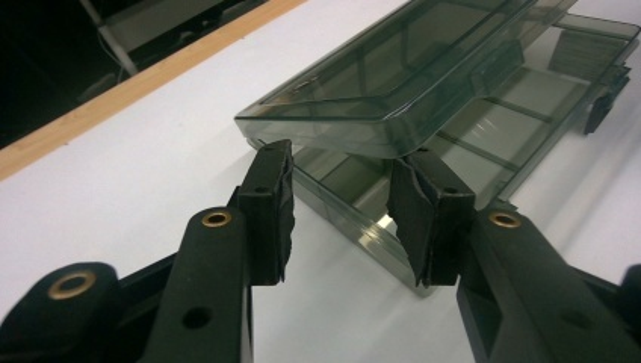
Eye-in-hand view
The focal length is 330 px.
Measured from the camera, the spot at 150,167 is 9.9 in away.
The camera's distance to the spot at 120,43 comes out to 54.9 in.
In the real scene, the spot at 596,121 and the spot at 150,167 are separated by 11.6 in, point to point.
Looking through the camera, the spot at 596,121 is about 7.2 in away.
